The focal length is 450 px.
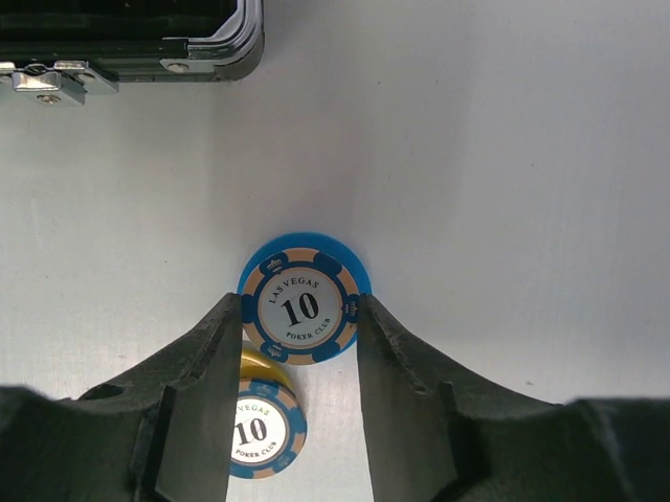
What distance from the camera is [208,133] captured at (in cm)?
15.9

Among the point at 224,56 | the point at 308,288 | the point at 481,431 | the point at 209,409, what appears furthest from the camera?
the point at 308,288

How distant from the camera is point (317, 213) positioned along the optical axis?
0.167 meters

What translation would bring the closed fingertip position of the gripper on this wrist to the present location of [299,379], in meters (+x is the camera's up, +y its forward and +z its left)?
(-0.033, 0.027, 0.003)

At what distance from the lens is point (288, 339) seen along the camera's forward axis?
147 millimetres

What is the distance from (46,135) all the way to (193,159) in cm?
5.3

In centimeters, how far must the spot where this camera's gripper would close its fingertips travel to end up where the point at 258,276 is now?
1.7

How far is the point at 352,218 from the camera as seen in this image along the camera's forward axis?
0.554 feet

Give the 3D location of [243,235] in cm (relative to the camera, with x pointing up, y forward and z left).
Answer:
(0.6, 16.6, 3.4)

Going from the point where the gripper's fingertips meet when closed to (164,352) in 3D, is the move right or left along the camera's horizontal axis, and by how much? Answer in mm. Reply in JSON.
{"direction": "left", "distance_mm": 24}

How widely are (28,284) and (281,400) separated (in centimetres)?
10.4

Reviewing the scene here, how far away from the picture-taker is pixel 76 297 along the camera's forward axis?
16.4cm

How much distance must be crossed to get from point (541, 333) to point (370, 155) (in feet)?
0.320

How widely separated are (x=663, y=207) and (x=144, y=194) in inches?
7.70

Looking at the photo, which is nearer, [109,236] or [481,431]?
[481,431]

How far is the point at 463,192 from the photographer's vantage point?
171 millimetres

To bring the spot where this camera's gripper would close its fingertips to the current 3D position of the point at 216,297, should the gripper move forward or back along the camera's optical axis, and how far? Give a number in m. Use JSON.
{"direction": "forward", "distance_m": 0.020}

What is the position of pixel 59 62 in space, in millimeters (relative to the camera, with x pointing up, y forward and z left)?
(50, 115, 74)

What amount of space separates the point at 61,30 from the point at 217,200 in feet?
0.229

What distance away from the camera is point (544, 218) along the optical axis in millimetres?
176

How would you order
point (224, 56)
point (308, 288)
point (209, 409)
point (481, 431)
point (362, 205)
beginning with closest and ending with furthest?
1. point (481, 431)
2. point (209, 409)
3. point (224, 56)
4. point (308, 288)
5. point (362, 205)

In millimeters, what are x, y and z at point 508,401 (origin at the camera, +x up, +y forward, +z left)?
(-23, 69, -26)

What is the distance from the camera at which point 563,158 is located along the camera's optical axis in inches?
6.80

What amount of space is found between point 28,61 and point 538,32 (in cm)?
16.4

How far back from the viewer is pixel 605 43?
16.8cm

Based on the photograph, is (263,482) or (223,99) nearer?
(223,99)

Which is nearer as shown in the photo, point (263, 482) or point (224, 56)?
point (224, 56)
